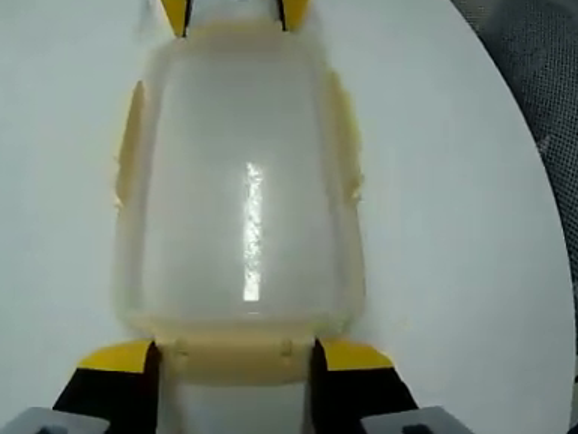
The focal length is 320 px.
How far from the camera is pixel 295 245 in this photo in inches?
5.68

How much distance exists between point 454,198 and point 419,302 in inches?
2.34

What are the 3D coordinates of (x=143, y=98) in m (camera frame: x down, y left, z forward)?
(-0.071, 0.086, 0.167)

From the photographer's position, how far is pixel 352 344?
0.348 feet

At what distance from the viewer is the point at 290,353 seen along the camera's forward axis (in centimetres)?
11.3

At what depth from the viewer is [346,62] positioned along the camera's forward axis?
18.5 cm

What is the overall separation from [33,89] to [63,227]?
13.0cm

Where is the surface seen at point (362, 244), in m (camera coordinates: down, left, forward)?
(0.013, -0.034, 0.146)

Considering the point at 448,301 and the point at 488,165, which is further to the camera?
the point at 488,165

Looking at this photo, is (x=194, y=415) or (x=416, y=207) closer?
(x=194, y=415)

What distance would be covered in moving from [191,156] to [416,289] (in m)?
0.129

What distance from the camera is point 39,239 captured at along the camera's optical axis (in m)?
0.134

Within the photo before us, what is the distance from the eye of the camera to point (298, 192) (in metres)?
0.152

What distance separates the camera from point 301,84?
0.575ft

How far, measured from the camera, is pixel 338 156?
160 mm

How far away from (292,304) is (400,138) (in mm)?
106

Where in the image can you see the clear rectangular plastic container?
(237,197)

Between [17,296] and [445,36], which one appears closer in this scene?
[17,296]
